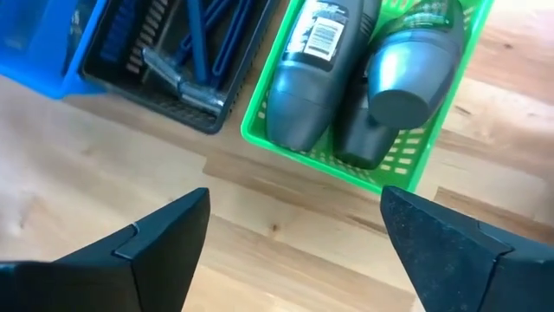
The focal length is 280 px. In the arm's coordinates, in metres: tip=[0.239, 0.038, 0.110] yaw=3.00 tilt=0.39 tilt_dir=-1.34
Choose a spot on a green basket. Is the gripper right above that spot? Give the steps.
Green basket: pixel (399, 172)
Going straight down, the gripper lands at: (311, 179)
Error right in the image ≈ 0.059 m
Error up in the image ≈ 0.008 m
Image right, in the arm's axes = (cos(yaw), sin(yaw)) = (cos(3.00), sin(3.00)) = (-0.990, 0.141)
Image up, in the arm's axes = (-sin(yaw), cos(yaw)) = (-0.141, -0.990)
Move = error right · image right + error up · image up = 0.059 · (-0.990, 0.141) + 0.008 · (-0.141, -0.990) = (-0.060, 0.000) m
Target = tip + move = (0.239, 0.038) + (-0.060, 0.000) = (0.179, 0.038) m
Distance to move = √((-0.060)² + 0.000²) = 0.060 m
Lined up (within 0.02 m)? 0.060 ≥ 0.02, so no
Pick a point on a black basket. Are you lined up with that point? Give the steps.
Black basket: pixel (141, 22)
Going straight down, the gripper lands at: (311, 179)
Error right in the image ≈ -0.137 m
Error up in the image ≈ 0.127 m
Image right, in the arm's axes = (cos(yaw), sin(yaw)) = (cos(3.00), sin(3.00)) = (-0.990, 0.141)
Image up, in the arm's axes = (-sin(yaw), cos(yaw)) = (-0.141, -0.990)
Move = error right · image right + error up · image up = -0.137 · (-0.990, 0.141) + 0.127 · (-0.141, -0.990) = (0.118, -0.145) m
Target = tip + move = (0.239, 0.038) + (0.118, -0.145) = (0.357, -0.107) m
Distance to move = √(0.118² + (-0.145)²) = 0.187 m
Lined up (within 0.02 m)? 0.187 ≥ 0.02, so no
